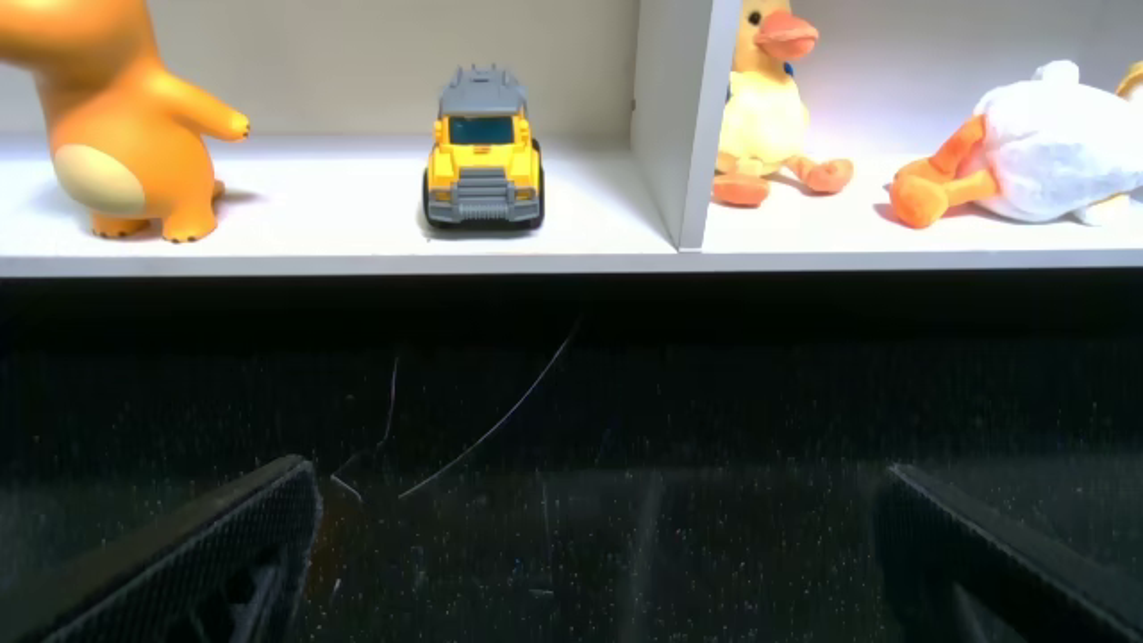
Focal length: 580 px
- Which is further off, the yellow truck near x=483, y=152 or the standing duck near x=768, y=108?
- The standing duck.
- I'm curious how wide the yellow truck near x=483, y=152 is.
- About 5.2 centimeters.
- Estimate the camera's range to the white shelf near x=358, y=242.
- About 29.7 centimeters.
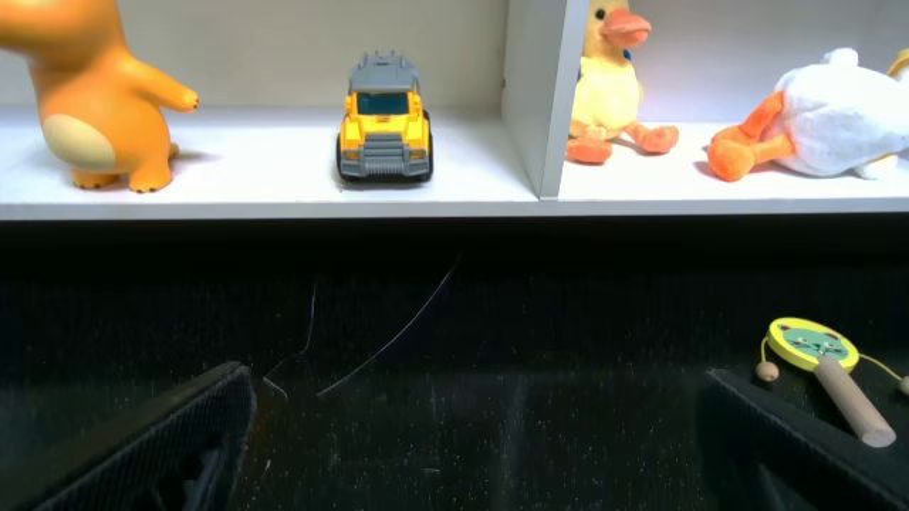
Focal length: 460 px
- I'm curious how wide the truck near x=382, y=119 is.
- About 5.2 centimeters.
- Estimate the camera's range to the truck near x=382, y=119.
- About 28.0 centimeters.
